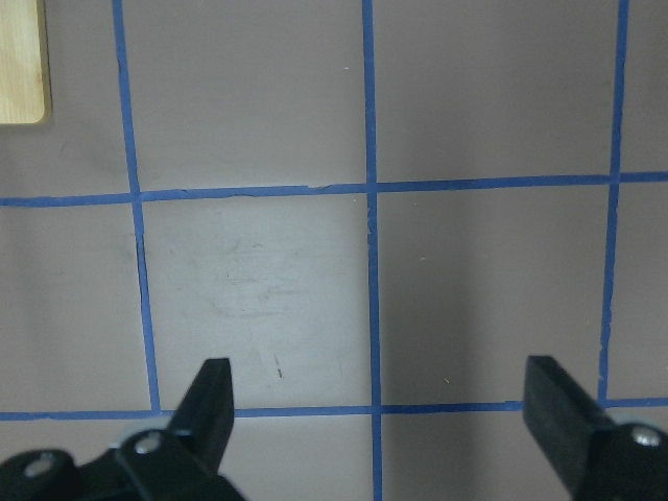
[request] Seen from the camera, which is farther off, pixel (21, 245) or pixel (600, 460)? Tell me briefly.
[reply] Probably pixel (21, 245).
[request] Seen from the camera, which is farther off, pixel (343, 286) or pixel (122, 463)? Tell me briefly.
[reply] Probably pixel (343, 286).
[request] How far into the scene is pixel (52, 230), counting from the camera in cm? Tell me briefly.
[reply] Roughly 51.3 cm from the viewpoint.
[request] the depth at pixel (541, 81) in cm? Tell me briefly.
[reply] Around 47.8 cm.
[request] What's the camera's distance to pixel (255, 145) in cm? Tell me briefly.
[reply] About 49.5 cm from the camera.
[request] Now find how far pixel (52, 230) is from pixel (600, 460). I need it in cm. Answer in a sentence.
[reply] They're about 55.2 cm apart.
